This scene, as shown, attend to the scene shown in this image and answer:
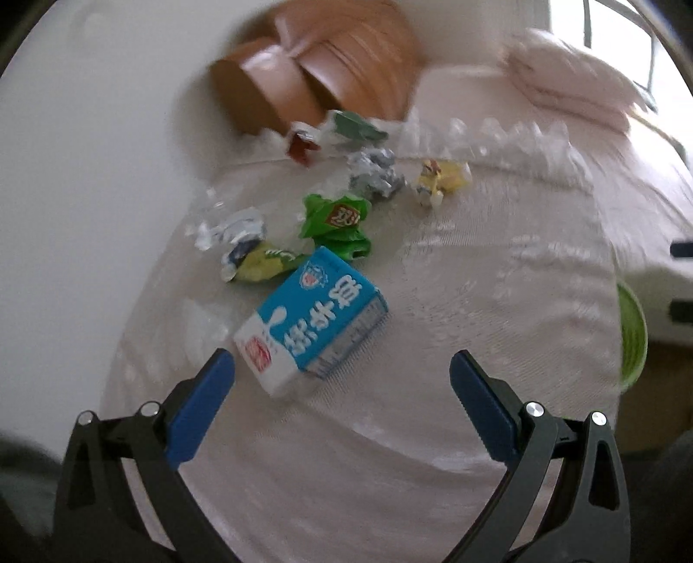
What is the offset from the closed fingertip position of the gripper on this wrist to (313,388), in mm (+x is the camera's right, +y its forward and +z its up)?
(-22, 65, -47)

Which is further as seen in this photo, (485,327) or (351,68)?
(351,68)

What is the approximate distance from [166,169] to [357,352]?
0.39 metres

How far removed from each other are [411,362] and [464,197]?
17.0cm

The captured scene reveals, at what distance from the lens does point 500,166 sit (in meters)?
0.24

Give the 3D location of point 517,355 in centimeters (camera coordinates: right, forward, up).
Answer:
(12.8, 16.0, -5.3)

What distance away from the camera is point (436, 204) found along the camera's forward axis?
8.80 inches

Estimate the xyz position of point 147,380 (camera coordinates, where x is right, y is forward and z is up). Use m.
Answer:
(-0.241, 0.247, -0.120)

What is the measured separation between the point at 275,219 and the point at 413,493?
0.31 metres

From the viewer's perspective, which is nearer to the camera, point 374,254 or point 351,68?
point 374,254

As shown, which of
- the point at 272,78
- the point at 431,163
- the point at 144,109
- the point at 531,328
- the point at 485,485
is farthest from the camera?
the point at 272,78

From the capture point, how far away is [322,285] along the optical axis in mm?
188

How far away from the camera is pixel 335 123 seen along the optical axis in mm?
285

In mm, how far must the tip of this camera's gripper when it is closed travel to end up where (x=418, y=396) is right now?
81

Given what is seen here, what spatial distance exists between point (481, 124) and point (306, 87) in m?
0.35

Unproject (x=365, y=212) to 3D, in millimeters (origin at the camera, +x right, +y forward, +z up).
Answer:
(19, 223, 60)

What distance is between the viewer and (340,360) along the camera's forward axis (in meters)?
0.20

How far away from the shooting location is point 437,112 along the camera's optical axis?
83.2 centimetres

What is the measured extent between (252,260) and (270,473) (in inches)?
7.67

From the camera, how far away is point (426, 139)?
29.1cm

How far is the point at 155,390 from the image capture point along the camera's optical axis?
0.778 feet

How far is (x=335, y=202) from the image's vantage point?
203mm

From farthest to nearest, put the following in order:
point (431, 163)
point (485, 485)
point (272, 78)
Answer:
1. point (272, 78)
2. point (431, 163)
3. point (485, 485)

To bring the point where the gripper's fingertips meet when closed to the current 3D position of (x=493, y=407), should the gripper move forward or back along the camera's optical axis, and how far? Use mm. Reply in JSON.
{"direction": "back", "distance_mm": 60}

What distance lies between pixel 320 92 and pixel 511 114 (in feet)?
2.73

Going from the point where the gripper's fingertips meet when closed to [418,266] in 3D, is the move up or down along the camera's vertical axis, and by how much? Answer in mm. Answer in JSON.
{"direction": "up", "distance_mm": 49}

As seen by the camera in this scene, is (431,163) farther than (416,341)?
Yes
